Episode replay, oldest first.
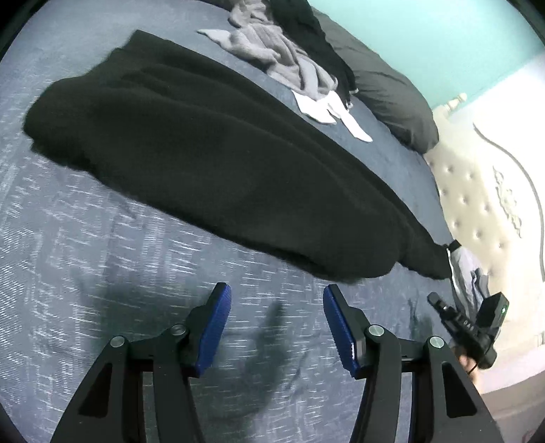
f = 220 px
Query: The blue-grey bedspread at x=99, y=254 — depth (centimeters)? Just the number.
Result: 10.4
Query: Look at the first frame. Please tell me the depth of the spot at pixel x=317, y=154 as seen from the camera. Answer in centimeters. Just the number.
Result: 24.7
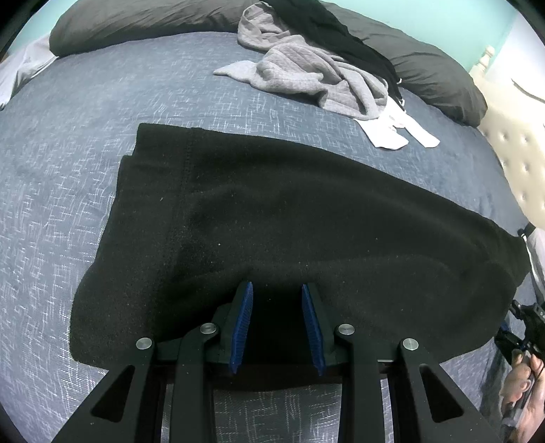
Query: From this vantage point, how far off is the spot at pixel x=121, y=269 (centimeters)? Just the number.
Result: 11.1
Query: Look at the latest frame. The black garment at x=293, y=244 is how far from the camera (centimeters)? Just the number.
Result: 15.4
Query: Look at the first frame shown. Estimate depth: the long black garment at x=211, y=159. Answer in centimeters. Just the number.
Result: 14.4
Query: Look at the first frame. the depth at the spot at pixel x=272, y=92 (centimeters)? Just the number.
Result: 32.6
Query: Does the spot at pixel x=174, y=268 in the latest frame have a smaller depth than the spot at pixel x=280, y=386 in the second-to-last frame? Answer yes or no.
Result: Yes.
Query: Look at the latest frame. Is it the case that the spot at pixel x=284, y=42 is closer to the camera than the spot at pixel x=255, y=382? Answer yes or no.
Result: No.
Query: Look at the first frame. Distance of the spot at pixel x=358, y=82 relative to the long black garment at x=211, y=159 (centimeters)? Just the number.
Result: 80.4
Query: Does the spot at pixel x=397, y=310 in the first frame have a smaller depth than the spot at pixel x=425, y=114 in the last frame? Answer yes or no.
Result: Yes.
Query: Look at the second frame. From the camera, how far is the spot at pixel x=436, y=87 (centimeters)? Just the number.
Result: 53.0
